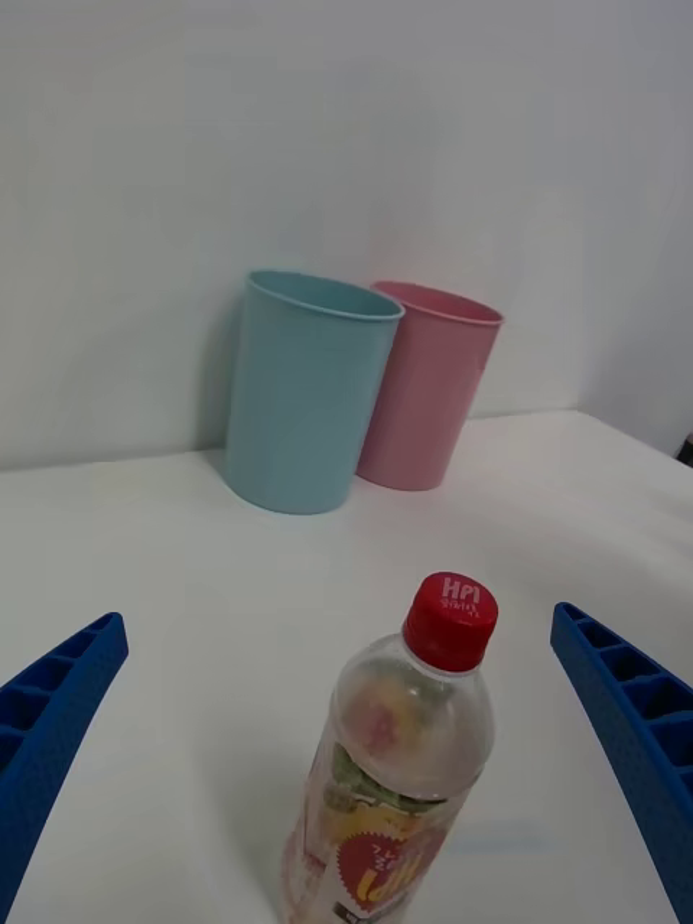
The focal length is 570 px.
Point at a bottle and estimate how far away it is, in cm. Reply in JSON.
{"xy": [393, 771], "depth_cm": 20.9}
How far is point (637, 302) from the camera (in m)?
1.08
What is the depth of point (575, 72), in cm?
71.9
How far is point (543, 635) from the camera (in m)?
0.52
